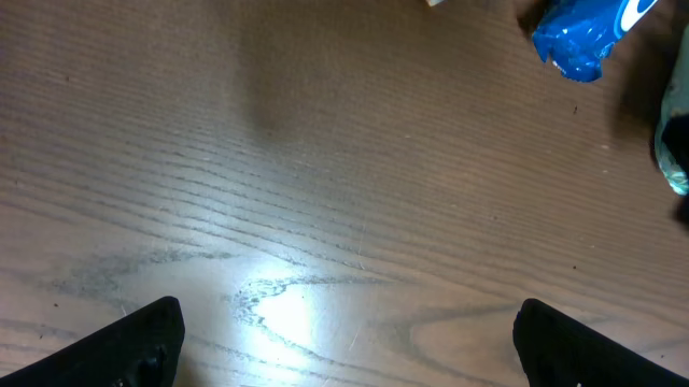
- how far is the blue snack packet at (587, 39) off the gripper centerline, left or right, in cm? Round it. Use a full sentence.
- For the fingers to line up with the blue snack packet at (587, 39), the hand should shift 13 cm to the right.
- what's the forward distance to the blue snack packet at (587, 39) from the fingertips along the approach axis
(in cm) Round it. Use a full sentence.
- Counting only the direction the gripper points, the blue snack packet at (587, 39) is ahead of the jaw tips by 13 cm.
